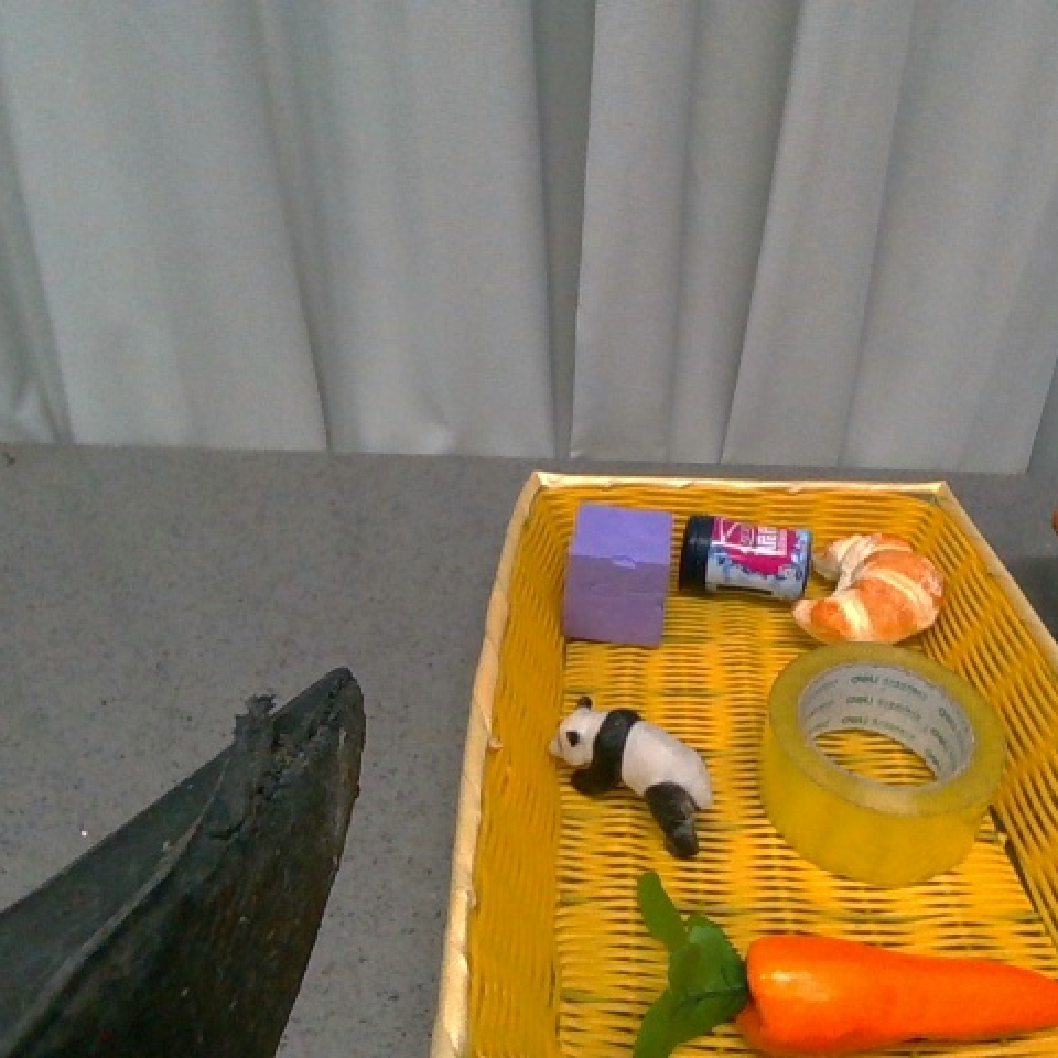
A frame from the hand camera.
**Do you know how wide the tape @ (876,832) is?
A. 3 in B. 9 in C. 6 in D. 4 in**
D.

